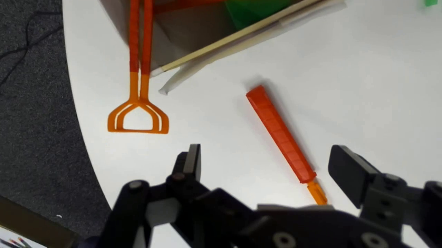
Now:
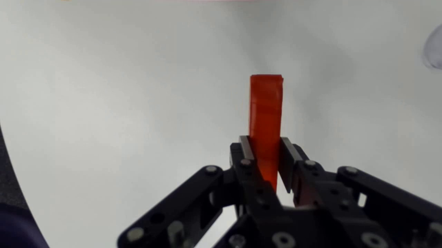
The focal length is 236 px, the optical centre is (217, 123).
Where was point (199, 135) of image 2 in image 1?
[254, 170]
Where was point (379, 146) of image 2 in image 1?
[420, 149]
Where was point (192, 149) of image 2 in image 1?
[251, 182]
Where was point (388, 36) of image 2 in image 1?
[405, 58]
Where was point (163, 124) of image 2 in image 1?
[223, 167]
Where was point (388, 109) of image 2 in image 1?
[420, 117]
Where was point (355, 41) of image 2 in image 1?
[375, 69]
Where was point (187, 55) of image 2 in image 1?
[231, 112]
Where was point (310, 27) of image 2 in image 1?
[332, 67]
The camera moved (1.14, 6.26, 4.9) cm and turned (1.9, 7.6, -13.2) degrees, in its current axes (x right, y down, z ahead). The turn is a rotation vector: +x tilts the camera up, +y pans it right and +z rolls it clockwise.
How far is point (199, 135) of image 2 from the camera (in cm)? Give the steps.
Same point in image 1: (254, 170)
Lens distortion: small
Without the rotation = (254, 170) rotated by (-1.9, -7.6, 13.2) degrees = (210, 181)
Shift in y = 181 - 135 = 46 px
Pixels from centre = 181 - 123 = 58 px
Depth = (focal length * move down - pixels from centre * move ahead) / shift = (236 * 6.26 - 58 * 4.9) / 46 = (1477.36 - 284.2) / 46 = 1193.16 / 46 = 25.9 cm
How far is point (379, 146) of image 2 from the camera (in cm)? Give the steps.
Same point in image 1: (420, 149)
Lens distortion: small
Without the rotation = (420, 149) rotated by (-1.9, -7.6, 13.2) degrees = (361, 193)
Shift in y = 193 - 146 = 47 px
Pixels from centre = 193 - 123 = 70 px
Depth = (focal length * move down - pixels from centre * move ahead) / shift = (236 * 6.26 - 70 * 4.9) / 47 = (1477.36 - 343) / 47 = 1134.36 / 47 = 24.1 cm
